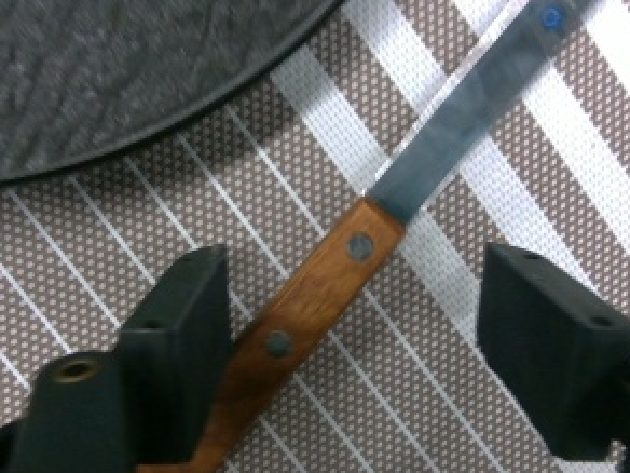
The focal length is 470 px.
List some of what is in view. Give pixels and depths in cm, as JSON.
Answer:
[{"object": "steel blade", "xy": [464, 104], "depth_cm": 12.1}]

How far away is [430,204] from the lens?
12.5 centimetres

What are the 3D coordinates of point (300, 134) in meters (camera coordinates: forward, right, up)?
(0.123, -0.004, 0.026)

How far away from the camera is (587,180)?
12.6cm

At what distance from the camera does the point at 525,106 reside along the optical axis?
125 millimetres

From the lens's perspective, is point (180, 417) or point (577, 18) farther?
point (577, 18)

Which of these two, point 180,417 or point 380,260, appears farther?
point 380,260

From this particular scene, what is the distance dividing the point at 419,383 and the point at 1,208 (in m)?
0.119

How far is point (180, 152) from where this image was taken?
0.122m

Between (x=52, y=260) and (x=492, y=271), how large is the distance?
0.107 meters

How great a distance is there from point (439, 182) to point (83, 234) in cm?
9.4

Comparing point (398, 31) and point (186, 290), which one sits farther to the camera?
point (398, 31)

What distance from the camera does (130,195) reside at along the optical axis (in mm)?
122

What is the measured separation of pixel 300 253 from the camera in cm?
12.4

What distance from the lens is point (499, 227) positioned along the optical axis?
0.126 metres

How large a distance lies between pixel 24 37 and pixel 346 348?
106 millimetres

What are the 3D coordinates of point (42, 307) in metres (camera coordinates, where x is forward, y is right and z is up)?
(0.122, -0.071, -0.019)

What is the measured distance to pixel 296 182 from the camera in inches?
4.86
